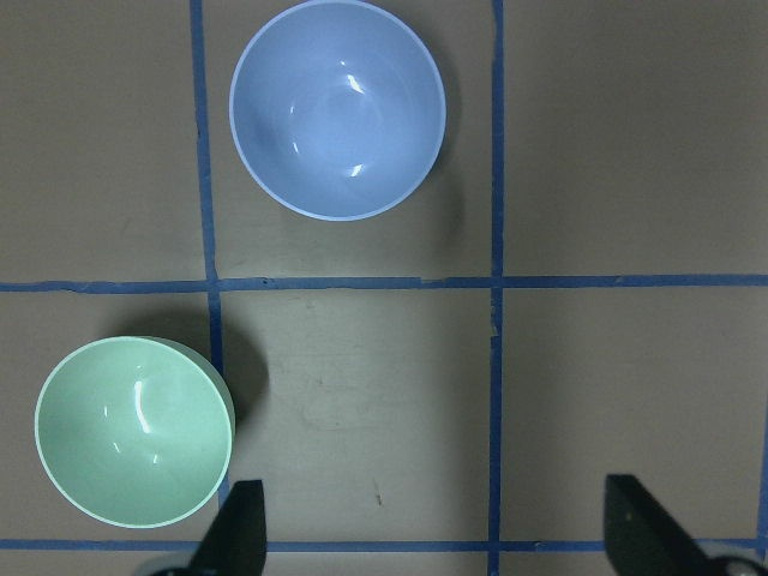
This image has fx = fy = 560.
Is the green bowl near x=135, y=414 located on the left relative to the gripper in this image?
yes
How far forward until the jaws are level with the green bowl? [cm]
30.7 centimetres
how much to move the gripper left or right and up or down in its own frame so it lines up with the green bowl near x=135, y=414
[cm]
left by 23.1 centimetres / down by 8.5 centimetres
